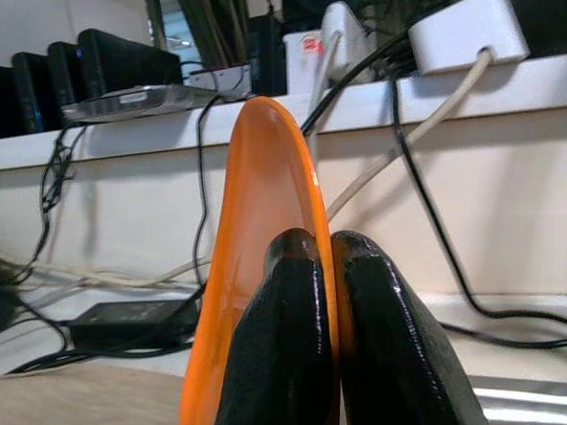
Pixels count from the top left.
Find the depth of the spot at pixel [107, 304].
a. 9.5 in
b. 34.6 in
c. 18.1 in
c

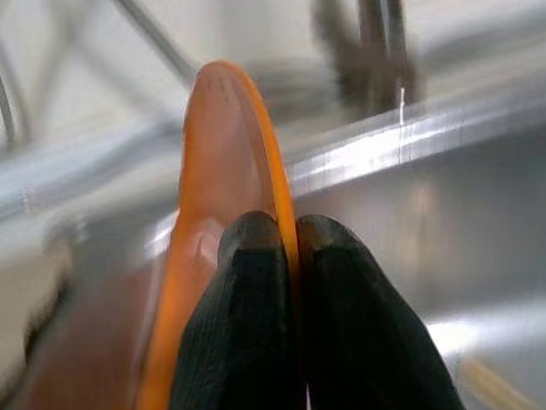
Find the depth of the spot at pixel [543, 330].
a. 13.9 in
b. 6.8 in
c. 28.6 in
a

